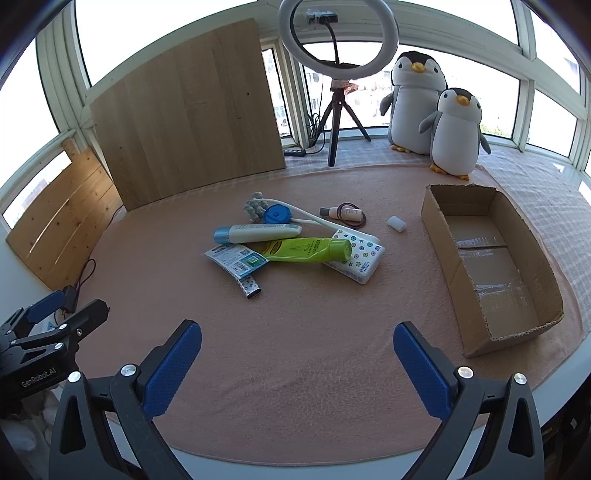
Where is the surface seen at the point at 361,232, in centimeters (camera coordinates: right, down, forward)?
(10.4, -3.9, 35.8)

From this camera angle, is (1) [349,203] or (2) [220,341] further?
(1) [349,203]

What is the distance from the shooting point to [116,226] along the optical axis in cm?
56.0

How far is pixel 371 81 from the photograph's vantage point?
491 millimetres

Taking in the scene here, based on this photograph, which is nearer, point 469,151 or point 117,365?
point 117,365

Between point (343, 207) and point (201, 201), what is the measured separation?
0.347m

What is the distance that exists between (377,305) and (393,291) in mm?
31

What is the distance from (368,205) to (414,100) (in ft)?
1.073

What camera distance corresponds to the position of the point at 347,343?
24.9 cm

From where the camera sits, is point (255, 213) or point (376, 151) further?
point (376, 151)

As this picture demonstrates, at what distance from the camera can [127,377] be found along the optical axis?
0.186 feet

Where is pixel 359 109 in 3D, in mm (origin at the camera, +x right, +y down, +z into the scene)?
(188, -434, 558)

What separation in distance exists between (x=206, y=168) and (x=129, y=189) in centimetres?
28.9

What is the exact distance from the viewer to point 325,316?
10.88 inches

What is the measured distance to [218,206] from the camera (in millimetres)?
485

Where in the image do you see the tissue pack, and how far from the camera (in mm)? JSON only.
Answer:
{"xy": [364, 266], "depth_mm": 283}

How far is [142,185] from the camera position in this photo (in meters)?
0.552

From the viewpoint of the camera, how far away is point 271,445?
18.2cm
